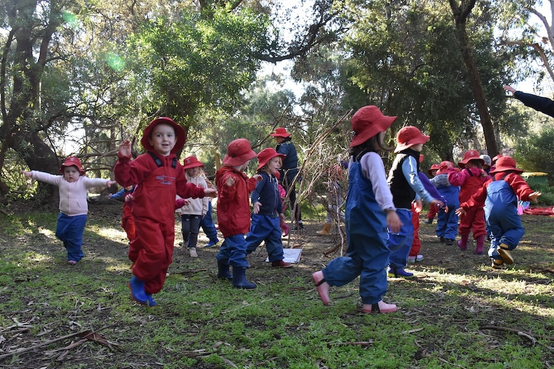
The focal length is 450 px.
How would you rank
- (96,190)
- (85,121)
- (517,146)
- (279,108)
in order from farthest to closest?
1. (279,108)
2. (517,146)
3. (96,190)
4. (85,121)

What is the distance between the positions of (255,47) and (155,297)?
904 centimetres

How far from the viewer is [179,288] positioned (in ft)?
16.3

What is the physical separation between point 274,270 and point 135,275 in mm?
2344

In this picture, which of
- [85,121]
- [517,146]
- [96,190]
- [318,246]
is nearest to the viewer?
[318,246]

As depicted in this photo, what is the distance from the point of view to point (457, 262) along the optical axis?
639cm

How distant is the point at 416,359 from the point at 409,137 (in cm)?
262

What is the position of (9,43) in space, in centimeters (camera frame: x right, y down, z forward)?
(-577, -306, 962)

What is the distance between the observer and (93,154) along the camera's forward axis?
1087cm

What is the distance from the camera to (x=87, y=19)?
35.7 feet

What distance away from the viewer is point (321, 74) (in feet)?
73.5

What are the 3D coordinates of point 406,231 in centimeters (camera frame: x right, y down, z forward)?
(140, 51, 480)

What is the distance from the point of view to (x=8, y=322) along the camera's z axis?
3770mm

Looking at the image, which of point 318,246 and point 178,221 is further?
point 178,221

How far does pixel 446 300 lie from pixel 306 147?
12.7 feet

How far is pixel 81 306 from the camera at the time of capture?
4.20 meters

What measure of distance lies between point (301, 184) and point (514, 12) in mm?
13972

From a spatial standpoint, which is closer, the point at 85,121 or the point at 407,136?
the point at 407,136

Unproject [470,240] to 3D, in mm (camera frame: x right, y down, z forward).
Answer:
(3638, 1065, 8383)

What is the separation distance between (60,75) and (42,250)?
15.9 feet

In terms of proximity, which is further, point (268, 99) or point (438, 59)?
point (268, 99)

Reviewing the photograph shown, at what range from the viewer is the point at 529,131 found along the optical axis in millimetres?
25531

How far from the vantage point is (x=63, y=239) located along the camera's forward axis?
6.41m
